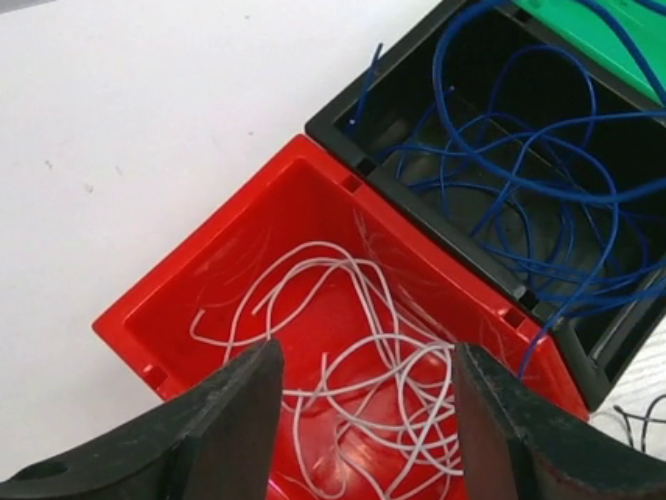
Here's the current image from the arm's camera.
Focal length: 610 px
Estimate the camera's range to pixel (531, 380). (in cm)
24.9
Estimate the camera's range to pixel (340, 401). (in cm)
30.4
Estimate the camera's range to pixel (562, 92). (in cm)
29.7
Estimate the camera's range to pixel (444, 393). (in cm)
29.6
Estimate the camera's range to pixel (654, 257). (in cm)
31.5
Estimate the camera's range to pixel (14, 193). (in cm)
36.2
